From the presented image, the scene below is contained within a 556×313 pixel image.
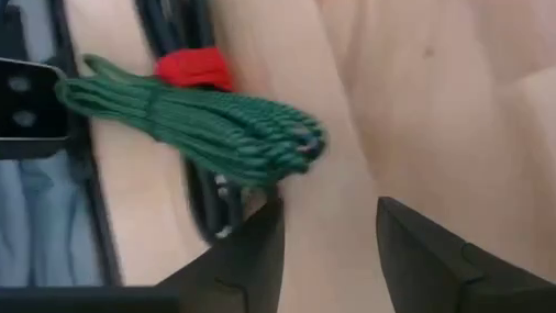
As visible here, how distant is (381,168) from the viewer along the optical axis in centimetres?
12.5

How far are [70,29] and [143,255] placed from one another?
0.474 ft

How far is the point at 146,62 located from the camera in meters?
0.19

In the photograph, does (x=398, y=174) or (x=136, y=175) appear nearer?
(x=398, y=174)

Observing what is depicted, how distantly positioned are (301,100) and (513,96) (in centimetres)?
7.3

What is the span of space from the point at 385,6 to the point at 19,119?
7.08 inches

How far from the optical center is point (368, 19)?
125 mm

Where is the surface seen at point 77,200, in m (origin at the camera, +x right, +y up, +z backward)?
(-0.124, -0.027, -0.229)

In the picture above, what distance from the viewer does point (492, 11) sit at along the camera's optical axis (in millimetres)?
104

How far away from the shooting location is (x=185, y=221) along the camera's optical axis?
0.18 meters

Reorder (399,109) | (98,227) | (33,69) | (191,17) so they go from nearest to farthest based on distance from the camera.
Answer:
(399,109)
(191,17)
(33,69)
(98,227)

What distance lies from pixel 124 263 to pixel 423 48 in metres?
0.19

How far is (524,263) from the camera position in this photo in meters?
0.10

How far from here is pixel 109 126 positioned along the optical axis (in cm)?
20.8

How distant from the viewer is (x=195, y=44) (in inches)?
5.68

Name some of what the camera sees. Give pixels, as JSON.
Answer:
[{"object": "red band", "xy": [195, 66]}]

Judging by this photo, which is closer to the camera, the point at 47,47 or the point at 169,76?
the point at 169,76

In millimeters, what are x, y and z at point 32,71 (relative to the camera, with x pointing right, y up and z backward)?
(-129, 45, -193)
